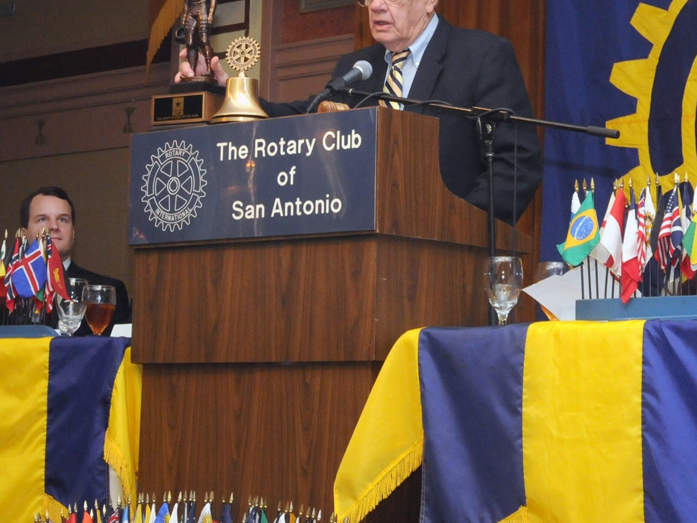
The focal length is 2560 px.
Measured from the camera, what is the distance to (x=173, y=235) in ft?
17.2

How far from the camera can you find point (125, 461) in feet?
17.8

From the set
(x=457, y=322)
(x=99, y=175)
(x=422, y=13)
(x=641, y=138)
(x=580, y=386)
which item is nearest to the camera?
(x=580, y=386)

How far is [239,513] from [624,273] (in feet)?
3.07

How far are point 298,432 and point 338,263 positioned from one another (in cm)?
34

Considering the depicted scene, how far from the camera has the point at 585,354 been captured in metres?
4.36

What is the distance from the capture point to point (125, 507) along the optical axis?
5267 mm

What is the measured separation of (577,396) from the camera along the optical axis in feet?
14.3

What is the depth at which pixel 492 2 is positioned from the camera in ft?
35.4

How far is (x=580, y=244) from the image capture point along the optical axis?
4690 mm

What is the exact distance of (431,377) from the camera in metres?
4.65

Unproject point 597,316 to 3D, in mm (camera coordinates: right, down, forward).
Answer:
(450, 100, 4617)

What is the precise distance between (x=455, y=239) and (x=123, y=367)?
2.83 feet

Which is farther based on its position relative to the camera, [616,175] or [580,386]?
[616,175]

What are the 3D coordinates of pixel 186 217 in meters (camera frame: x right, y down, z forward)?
(-0.33, -0.09, 5.23)

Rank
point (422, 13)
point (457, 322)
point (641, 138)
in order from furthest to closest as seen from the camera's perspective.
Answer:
point (641, 138), point (422, 13), point (457, 322)

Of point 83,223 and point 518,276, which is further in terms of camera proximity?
point 83,223

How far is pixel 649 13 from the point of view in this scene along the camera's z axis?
977 centimetres

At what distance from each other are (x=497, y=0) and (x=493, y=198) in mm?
5571

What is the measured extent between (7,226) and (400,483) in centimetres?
1021

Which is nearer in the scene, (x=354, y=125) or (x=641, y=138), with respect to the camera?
(x=354, y=125)

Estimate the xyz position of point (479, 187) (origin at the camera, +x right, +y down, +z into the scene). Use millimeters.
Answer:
(287, -162, 5586)

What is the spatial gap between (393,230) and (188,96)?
2.80 feet
